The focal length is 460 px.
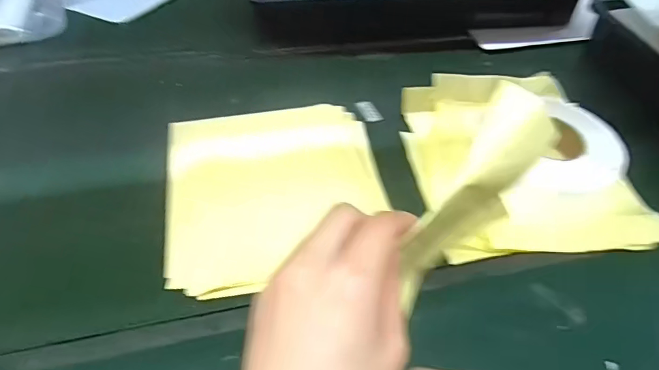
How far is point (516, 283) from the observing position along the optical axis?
0.420 metres

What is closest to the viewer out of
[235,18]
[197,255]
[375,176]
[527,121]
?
[527,121]

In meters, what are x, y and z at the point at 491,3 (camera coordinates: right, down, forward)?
(0.277, -0.308, 0.751)

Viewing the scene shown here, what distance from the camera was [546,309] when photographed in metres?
0.409

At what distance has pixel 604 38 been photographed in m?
0.692

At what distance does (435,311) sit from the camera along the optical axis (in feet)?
1.405

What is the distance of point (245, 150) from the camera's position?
1.767 ft

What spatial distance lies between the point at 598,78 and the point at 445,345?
55.4 cm

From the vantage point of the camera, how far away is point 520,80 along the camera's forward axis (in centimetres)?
61.4

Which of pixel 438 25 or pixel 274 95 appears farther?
pixel 438 25

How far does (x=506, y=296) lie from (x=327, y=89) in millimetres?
361

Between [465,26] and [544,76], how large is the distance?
227 mm

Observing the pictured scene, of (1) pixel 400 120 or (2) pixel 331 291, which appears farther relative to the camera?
(1) pixel 400 120

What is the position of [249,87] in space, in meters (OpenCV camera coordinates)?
(-0.109, -0.136, 0.643)

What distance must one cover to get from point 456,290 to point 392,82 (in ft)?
1.078

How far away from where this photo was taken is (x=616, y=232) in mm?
460

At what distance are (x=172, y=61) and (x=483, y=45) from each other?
0.469 meters

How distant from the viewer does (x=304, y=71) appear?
0.655 m

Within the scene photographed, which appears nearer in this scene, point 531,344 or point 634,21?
point 531,344

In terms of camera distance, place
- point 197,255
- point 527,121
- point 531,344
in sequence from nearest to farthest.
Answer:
point 527,121, point 531,344, point 197,255

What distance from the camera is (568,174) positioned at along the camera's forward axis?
19.75 inches

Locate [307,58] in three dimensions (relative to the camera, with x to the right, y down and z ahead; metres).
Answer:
(-0.031, -0.187, 0.677)

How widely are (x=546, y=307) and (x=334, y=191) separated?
23.9cm
